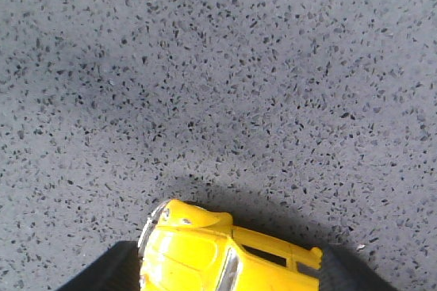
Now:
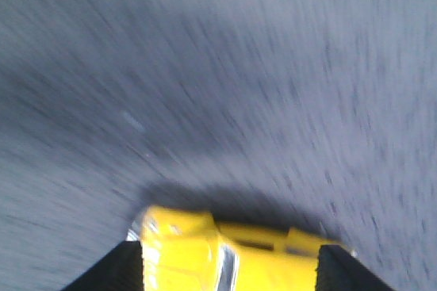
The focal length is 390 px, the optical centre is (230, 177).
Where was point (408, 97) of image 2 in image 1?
out of view
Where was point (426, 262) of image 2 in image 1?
out of view
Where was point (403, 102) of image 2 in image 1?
out of view
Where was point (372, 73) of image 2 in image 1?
out of view
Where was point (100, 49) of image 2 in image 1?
out of view
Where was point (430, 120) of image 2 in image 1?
out of view
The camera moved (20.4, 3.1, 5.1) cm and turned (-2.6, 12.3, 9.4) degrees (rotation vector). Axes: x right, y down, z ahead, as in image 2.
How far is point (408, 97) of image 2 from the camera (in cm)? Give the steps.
Match in image 1: out of view, so can't triangulate
Estimated depth ≈ 21.1 cm
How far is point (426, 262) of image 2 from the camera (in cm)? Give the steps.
Match in image 1: out of view, so can't triangulate
Estimated depth ≈ 22.1 cm
